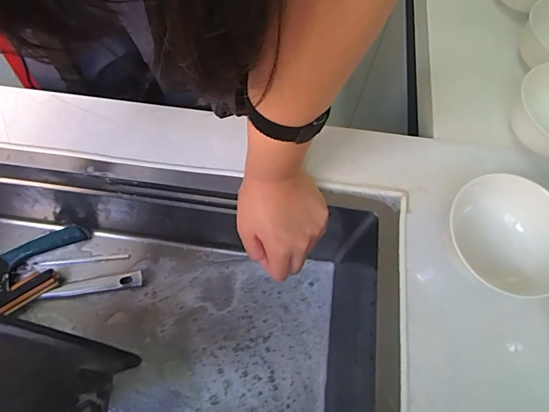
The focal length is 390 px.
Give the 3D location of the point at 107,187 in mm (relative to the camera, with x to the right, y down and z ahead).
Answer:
(-197, -24, 454)

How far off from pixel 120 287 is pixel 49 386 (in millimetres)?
256

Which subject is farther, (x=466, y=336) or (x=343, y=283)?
(x=343, y=283)

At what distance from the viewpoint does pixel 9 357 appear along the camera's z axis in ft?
1.011

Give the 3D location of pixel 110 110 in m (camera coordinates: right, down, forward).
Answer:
(-0.193, -0.113, 0.445)

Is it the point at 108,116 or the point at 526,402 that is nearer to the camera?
the point at 526,402

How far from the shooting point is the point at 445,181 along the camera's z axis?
42.3 centimetres

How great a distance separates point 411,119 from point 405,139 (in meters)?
0.099

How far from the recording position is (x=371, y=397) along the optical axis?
36.7cm

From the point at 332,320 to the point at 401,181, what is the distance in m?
0.240

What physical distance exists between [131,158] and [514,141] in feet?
1.417

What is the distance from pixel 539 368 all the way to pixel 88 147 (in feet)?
1.666

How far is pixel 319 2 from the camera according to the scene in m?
0.181

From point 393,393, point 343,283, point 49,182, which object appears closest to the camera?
point 393,393

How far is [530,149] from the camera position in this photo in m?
0.424

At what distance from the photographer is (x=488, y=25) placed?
50.0cm

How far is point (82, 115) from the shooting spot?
442 millimetres

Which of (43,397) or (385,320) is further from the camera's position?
(385,320)

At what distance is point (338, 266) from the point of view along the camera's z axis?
58.8 centimetres

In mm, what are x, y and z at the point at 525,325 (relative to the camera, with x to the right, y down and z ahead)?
(236, 110, 382)

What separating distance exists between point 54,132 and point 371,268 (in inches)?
15.08

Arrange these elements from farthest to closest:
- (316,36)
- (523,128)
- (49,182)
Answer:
(49,182)
(523,128)
(316,36)

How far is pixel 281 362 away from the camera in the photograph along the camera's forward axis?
1.839 feet
